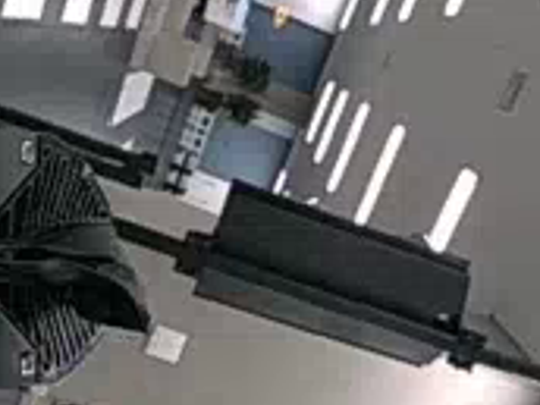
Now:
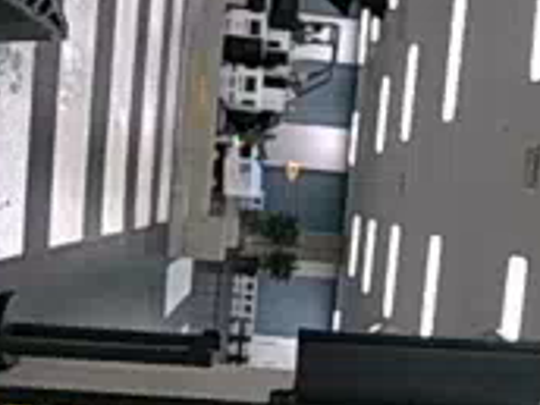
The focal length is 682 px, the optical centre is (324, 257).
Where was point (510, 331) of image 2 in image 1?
[438, 240]
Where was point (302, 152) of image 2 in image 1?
[296, 0]
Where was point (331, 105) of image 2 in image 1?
out of view
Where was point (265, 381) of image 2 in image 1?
[189, 219]
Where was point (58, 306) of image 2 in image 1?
out of view
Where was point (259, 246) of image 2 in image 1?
[225, 83]
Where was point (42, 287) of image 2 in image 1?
out of view
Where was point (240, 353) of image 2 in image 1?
[177, 184]
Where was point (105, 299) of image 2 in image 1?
[50, 90]
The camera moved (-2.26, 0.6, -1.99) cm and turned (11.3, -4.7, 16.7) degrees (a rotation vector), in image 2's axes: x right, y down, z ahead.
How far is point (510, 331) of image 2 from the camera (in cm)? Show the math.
Match in image 1: (438, 240)
Lens distortion: small
Without the rotation = (438, 240) rotated by (-11.3, 4.7, -16.7) degrees = (507, 333)
Parallax in x = 507 - 510 = -3 px, too small to triangulate
Depth by eye ≈ 440.4 cm
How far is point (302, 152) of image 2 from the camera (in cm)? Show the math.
Match in image 1: (296, 0)
Lens distortion: small
Without the rotation = (296, 0) rotated by (-11.3, 4.7, -16.7) degrees = (301, 153)
Parallax in x = 301 - 302 = -1 px, too small to triangulate
Depth by eye ≈ 1114.1 cm
